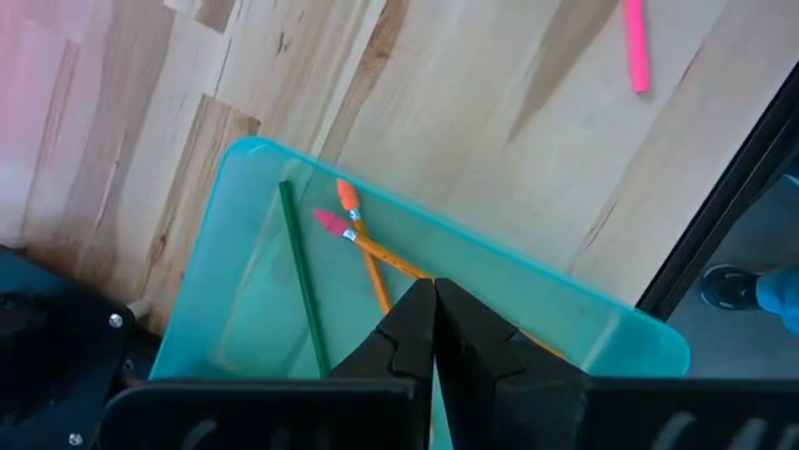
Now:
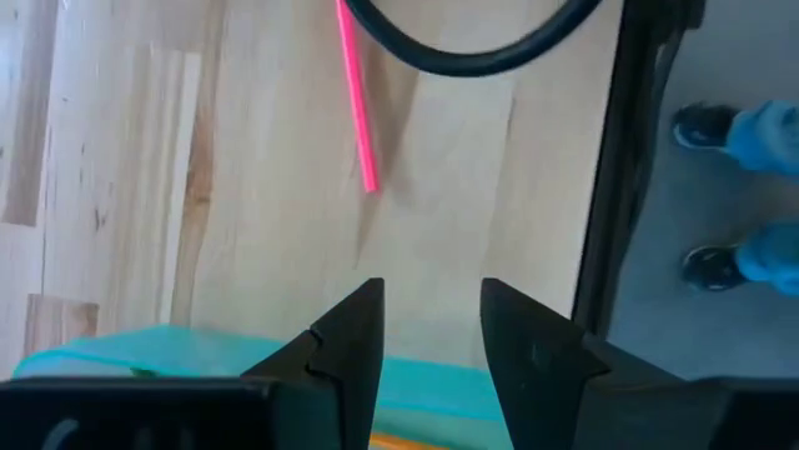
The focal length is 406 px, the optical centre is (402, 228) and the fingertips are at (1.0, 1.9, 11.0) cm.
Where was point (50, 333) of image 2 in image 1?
[213, 133]
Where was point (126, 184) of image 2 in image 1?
[317, 16]
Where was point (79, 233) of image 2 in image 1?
[261, 50]
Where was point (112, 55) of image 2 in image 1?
out of view
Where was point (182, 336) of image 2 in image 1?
[332, 170]
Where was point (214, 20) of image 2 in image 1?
out of view
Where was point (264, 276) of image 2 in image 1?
[416, 141]
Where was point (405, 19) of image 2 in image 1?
out of view
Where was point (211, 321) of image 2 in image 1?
[355, 167]
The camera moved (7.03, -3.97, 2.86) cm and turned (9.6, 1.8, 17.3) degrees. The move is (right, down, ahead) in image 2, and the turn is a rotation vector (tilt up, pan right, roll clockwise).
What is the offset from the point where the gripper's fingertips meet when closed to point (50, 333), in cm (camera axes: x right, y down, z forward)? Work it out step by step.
Match in image 1: (213, 133)
Lens distortion: small
With the camera's turn undone = (213, 133) rotated by (-9.6, -1.8, -17.3) degrees = (190, 263)
Shift in x = 190 - 50 = 140 px
Pixels from centre = 190 - 402 = -212 px
Depth = (focal length × move right - pixels from centre × move ahead) / shift = (406 × 7.03 - (-212) × 2.86) / 140 = (2854.18 - (-606.32)) / 140 = 3460.5 / 140 = 24.7 cm
Right of the camera ≈ -21.7 cm
Down from the camera ≈ 6.5 cm
Offset = (right, down, depth) - fingertips = (-21.7, 6.5, 24.7) - (1.0, 1.9, 11.0) = (-22.7, 4.6, 13.7) cm
Between the fingers? no
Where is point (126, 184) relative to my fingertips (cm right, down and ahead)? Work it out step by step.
Match in image 1: (317, 16)
Lens distortion: small
With the camera's turn undone = (317, 16) rotated by (-9.6, -1.8, -17.3) degrees = (263, 128)
Shift in x = 263 - 126 = 137 px
Pixels from centre = 263 - 402 = -139 px
Depth = (focal length × move right - pixels from centre × move ahead) / shift = (406 × 7.03 - (-139) × 2.86) / 137 = (2854.18 - (-397.54)) / 137 = 3251.72 / 137 = 23.7 cm
Right of the camera ≈ -16.3 cm
Down from the camera ≈ -2.6 cm
Offset = (right, down, depth) - fingertips = (-16.3, -2.6, 23.7) - (1.0, 1.9, 11.0) = (-17.3, -4.5, 12.7) cm
Between the fingers? no
